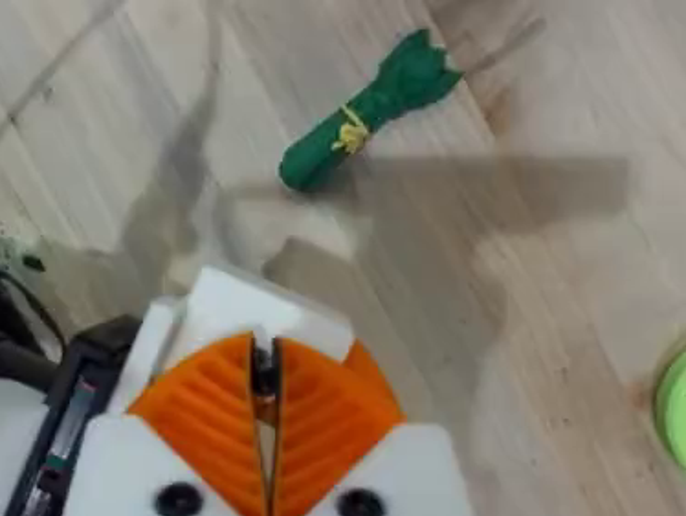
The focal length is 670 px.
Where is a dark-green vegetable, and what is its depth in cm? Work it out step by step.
Location: (365, 112)
Opposite edges: (279, 172), (444, 52)
Apparent size = √((444 − 279)² + (172 − 52)²) = 204 px
Physical size ≈ 9.7 cm
Distance = focal length × physical size ÷ apparent size = 670 × 9.7 ÷ 204 = 31.9 cm
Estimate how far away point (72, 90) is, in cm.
37.9
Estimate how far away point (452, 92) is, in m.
0.35
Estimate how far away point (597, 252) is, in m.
0.35
